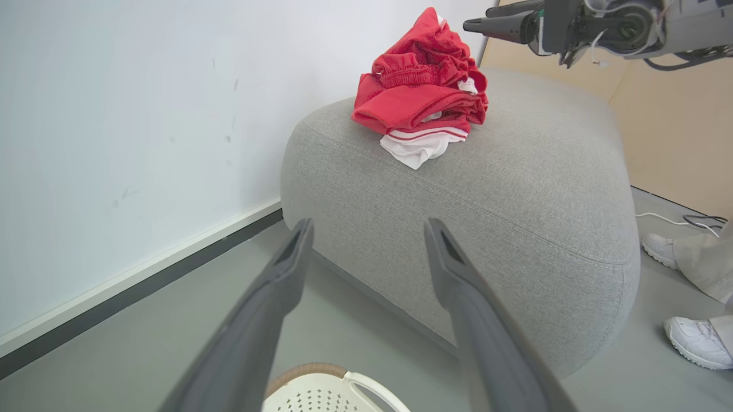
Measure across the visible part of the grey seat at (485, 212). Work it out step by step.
Actual size ≈ 51.5 cm
Opposite edges: (282, 165), (639, 248)
Size in the image = sqrt((639 - 282)^2 + (248 - 165)^2) = 367 px
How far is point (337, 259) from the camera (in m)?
0.484
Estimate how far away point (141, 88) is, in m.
0.366
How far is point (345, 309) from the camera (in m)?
0.553
